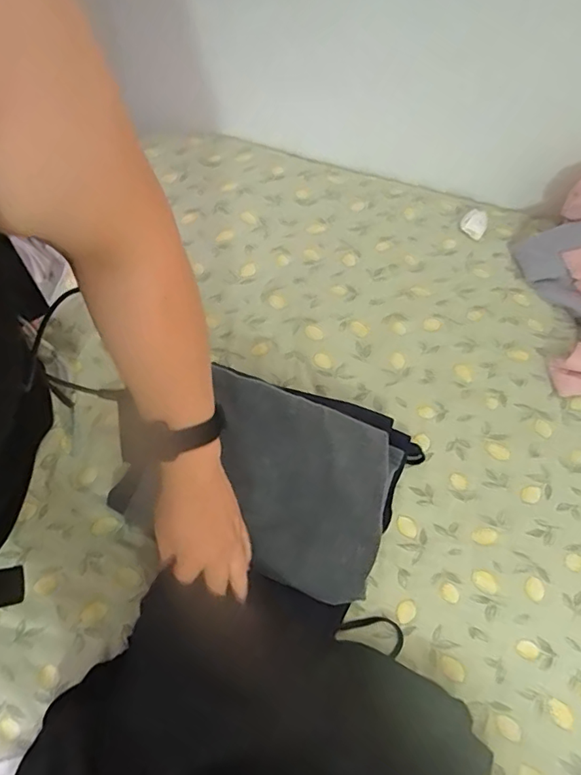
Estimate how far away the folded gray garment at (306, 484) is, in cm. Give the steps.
Opposite edges: (213, 369), (423, 458)
Real size: about 26.3 cm
Size in pixels = sqrt((423 - 213)^2 + (458 - 369)^2) = 228 px
Focal length: about 520 px
Distance = focal length * real size / size in pixels = 520 * 26.3 / 228 = 60.0 cm
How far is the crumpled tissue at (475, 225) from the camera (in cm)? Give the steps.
Opposite edges: (484, 210), (467, 236)
Real size: about 4.9 cm
Size in pixels = sqrt((484 - 467)^2 + (236 - 210)^2) = 31 px
Distance = focal length * real size / size in pixels = 520 * 4.9 / 31 = 82.2 cm
